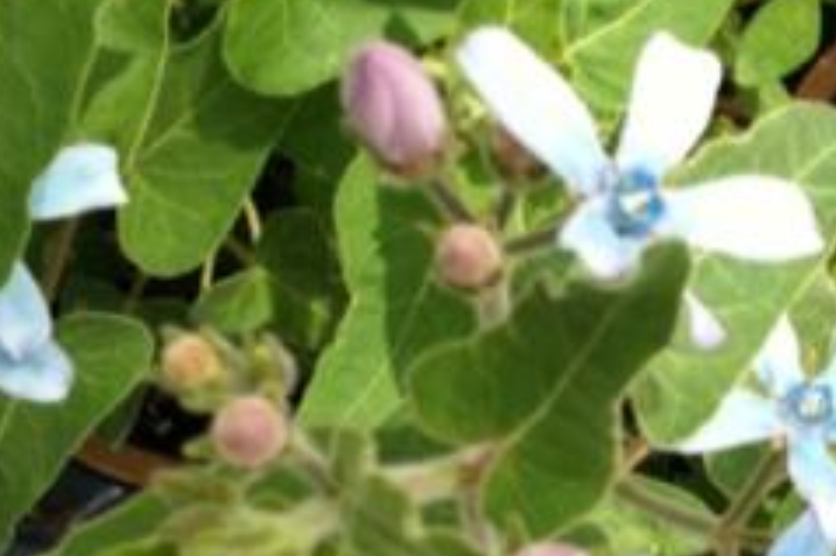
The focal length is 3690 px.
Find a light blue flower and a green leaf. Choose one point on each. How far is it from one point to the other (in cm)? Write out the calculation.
Light blue flower: at (638, 162), depth ~ 36.3 cm
Green leaf: at (760, 288), depth ~ 37.9 cm
Offset across the image ~ 1.7 cm
Depth offset = 37.9 - 36.3 = 1.6 cm
Distance = sqrt(offset across the image**2 + depth offset**2) = sqrt(1.7**2 + 1.6**2) = 2.3 cm
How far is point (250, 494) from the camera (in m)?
0.34
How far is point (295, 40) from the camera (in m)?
0.40
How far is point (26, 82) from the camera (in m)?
0.36
